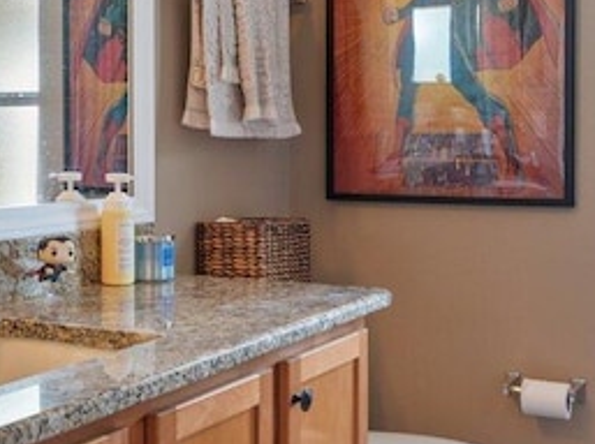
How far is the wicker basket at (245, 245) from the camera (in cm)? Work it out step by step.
Opposite edges: (194, 249), (311, 249)
Real size ≈ 29.8 cm
Apparent size = 311 - 194 = 117 px
Focal length ≈ 1040 px
Distance from the camera = focal length * real size / apparent size = 1040 * 29.8 / 117 = 264.9 cm
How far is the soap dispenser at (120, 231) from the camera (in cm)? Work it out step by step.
Opposite edges: (117, 175), (118, 288)
Real size ≈ 23.8 cm
Apparent size = sqrt((118 - 117)^2 + (288 - 175)^2) = 113 px
Distance from the camera = focal length * real size / apparent size = 1040 * 23.8 / 113 = 219.0 cm
